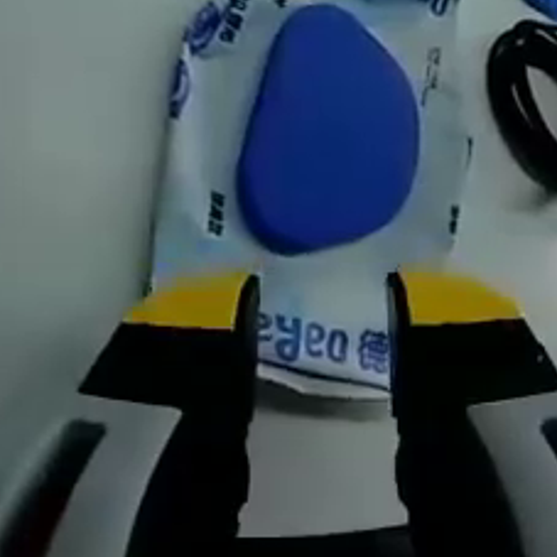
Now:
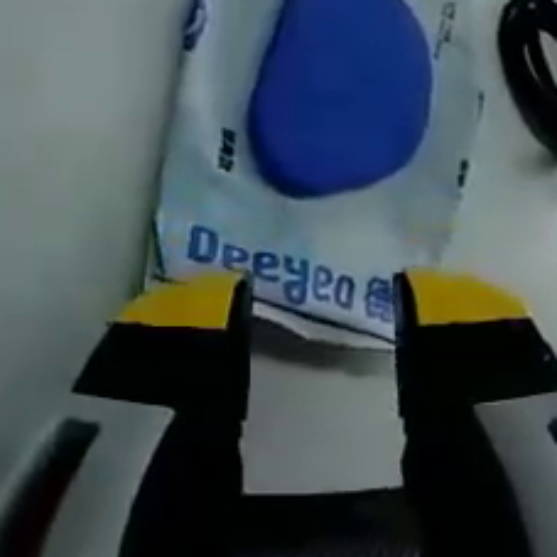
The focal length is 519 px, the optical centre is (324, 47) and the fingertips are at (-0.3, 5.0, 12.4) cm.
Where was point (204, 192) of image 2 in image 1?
[196, 257]
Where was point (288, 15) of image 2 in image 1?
[271, 75]
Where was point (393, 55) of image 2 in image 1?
[379, 105]
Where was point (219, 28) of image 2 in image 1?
[203, 92]
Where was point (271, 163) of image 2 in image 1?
[260, 222]
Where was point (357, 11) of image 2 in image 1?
[340, 64]
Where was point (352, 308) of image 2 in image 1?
[346, 361]
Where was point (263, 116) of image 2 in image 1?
[252, 177]
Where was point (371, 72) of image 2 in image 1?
[357, 124]
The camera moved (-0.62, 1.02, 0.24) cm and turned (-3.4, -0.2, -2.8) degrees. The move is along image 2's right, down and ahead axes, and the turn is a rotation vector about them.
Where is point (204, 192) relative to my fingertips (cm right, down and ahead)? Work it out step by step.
Match in image 1: (196, 257)
Lens distortion: too large to triangulate
Depth ≈ 15.3 cm
Right of the camera ≈ -3.7 cm
Down from the camera ≈ 4.5 cm
From the fingertips = (right, down, depth) − fingertips = (-3.7, 4.5, 15.3) − (-0.3, 5.0, 12.4) = (-3.4, -0.5, 2.9) cm
Between the fingers? no
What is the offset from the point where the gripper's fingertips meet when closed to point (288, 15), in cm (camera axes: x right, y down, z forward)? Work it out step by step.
Match in image 1: (271, 75)
Lens distortion: small
Corrected for the turn = (271, 75) rotated by (3.4, 0.2, 2.8) degrees = (272, 42)
Parallax in y = 42 − 15 = 27 px
Pixels from centre = 42 − 47 = -5 px
Depth = (focal length × move down − pixels from centre × move ahead) / parallax = (519 × 1.02 − (-5) × 0.24) / 27 = (529.38 − (-1.2)) / 27 = 530.58 / 27 = 19.7 cm
Right of the camera = (x − centre x) × depth / focal length = (288 − 324) × 19.7 / 519 = -1.4 cm
Down from the camera = (y − centre y) × depth / focal length = (15 − 47) × 19.7 / 519 = -1.2 cm
From the fingertips = (right, down, depth) − fingertips = (-1.4, -1.2, 19.7) − (-0.3, 5.0, 12.4) = (-1.1, -6.2, 7.3) cm
Between the fingers? no
